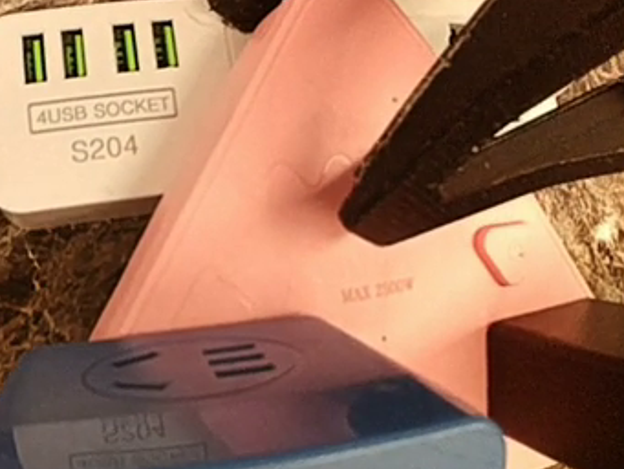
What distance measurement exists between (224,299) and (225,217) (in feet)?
0.049

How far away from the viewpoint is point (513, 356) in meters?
0.126

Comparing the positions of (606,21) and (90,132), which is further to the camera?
(90,132)

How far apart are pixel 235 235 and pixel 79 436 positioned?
0.059 meters

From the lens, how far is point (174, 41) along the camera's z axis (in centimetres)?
14.5

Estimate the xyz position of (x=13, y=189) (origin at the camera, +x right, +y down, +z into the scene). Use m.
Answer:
(-0.065, -0.010, 0.127)

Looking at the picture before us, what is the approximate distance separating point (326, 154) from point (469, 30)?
0.046 meters

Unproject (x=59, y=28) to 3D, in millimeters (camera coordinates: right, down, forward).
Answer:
(-60, -51, 139)

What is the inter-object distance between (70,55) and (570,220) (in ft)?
0.545

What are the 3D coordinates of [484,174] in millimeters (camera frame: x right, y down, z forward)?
(29, -10, 104)

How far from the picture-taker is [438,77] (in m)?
0.086

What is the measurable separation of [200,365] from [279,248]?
0.036 m

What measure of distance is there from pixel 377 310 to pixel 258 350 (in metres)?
0.038

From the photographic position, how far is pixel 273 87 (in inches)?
4.65

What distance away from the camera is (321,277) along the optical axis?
0.392 ft

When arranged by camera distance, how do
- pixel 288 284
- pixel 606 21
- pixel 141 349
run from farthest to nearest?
pixel 288 284 > pixel 141 349 > pixel 606 21

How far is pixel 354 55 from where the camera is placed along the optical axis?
0.125 meters

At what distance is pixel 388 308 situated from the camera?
0.124 metres

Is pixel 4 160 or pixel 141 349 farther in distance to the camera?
pixel 4 160

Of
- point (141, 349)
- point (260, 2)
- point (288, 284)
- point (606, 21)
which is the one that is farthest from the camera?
point (260, 2)

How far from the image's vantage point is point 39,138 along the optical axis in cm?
13.1

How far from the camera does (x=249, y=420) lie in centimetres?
6.3
